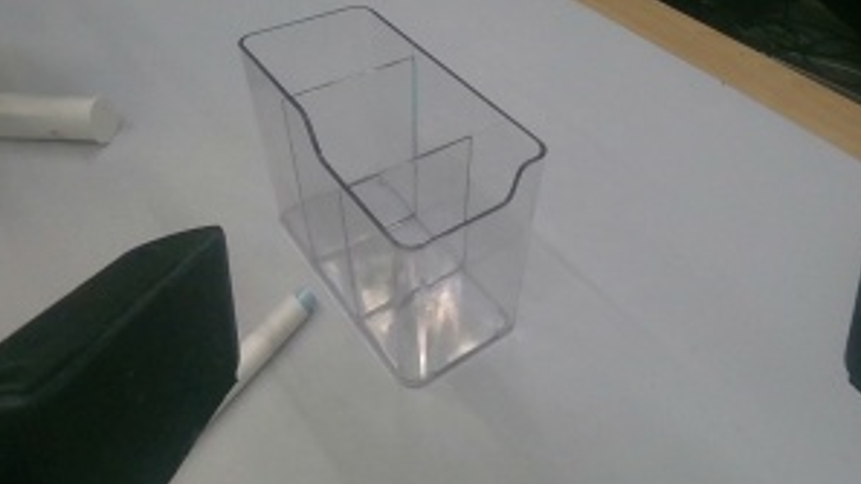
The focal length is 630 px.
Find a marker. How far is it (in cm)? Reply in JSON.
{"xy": [21, 117], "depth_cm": 34.6}
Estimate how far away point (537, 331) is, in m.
0.286
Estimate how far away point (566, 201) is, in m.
0.350
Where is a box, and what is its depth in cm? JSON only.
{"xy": [392, 198], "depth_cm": 24.7}
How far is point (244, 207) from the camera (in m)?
0.333
